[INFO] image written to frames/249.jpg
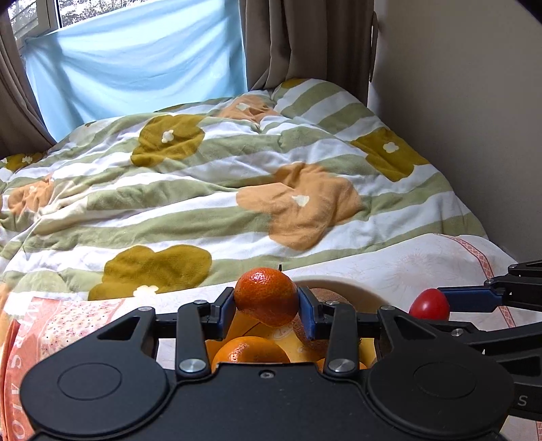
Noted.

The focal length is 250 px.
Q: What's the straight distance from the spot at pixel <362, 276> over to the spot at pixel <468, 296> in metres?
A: 0.135
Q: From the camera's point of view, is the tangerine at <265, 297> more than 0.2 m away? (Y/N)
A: N
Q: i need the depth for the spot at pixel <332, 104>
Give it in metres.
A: 0.810
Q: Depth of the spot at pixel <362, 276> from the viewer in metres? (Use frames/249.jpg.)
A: 0.256
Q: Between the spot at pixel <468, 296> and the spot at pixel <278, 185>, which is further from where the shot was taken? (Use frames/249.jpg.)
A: spot at pixel <278, 185>
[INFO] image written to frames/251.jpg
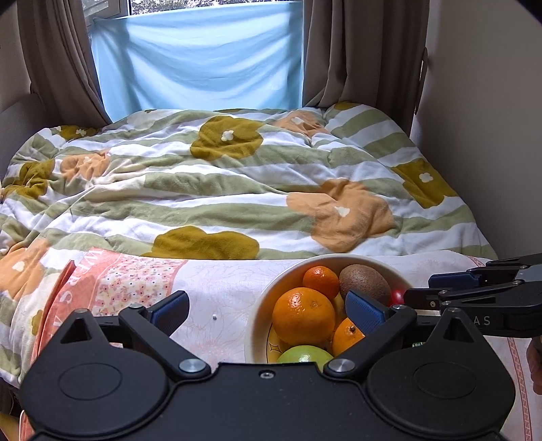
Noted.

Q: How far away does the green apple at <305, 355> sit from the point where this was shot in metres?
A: 0.183
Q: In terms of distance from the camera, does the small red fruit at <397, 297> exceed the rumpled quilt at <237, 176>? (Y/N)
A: N
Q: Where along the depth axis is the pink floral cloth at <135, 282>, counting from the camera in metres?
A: 0.286
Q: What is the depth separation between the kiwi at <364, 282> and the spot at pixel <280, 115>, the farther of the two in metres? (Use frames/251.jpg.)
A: 0.805
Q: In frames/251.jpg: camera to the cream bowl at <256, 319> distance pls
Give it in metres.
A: 0.227
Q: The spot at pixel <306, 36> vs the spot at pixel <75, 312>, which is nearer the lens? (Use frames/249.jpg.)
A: spot at pixel <75, 312>
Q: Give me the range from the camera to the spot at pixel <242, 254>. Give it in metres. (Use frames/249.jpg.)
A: 0.480
